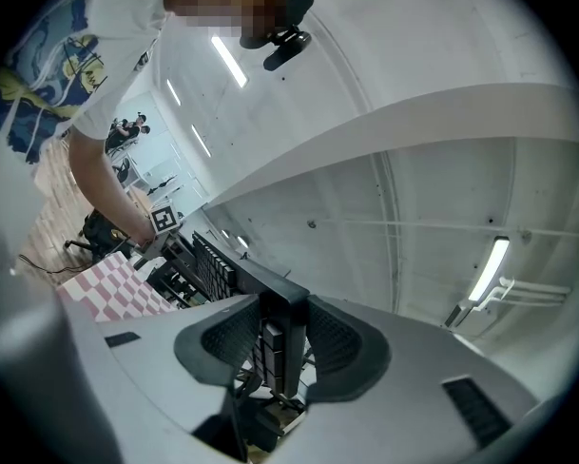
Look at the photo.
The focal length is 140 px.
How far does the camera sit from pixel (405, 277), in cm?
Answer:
about 266.5 centimeters
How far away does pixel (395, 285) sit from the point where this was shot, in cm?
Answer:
about 304.4 centimeters
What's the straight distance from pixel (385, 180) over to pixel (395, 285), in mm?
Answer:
about 2755 millimeters
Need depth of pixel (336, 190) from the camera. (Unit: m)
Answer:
about 2.505 meters
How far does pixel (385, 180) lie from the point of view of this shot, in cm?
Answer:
about 175.0 centimeters
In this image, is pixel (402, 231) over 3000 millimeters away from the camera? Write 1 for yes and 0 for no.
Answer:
0
